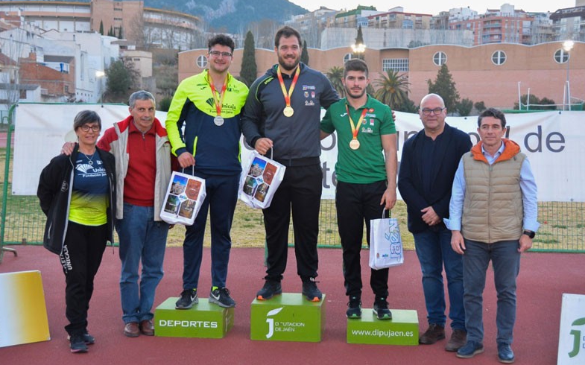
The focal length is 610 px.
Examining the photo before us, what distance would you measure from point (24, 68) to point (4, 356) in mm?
66950

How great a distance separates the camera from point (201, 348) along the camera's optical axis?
4897mm

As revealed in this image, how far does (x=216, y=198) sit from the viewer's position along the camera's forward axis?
5235mm

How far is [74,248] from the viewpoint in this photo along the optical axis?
481 centimetres

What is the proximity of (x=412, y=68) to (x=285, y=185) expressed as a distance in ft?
250

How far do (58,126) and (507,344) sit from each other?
6238mm

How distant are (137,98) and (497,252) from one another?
10.1 feet

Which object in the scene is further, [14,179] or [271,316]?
[14,179]

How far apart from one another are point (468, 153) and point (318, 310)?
175 cm

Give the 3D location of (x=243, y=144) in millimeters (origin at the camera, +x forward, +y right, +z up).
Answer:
(8534, -685, 534)

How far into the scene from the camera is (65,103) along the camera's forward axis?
321 inches

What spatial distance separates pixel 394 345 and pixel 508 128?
4468mm

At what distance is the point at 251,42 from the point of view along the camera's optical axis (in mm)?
72987

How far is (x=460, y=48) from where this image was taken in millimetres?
77003

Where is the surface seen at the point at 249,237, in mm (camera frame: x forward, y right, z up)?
(10343, -729, -924)

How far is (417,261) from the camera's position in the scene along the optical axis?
8.17 m

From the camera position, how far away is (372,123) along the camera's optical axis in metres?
5.02

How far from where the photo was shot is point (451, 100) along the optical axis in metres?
69.7

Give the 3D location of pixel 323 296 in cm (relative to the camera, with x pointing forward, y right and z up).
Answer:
(533, 27, -99)

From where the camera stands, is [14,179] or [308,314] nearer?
[308,314]

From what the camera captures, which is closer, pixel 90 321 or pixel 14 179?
pixel 90 321
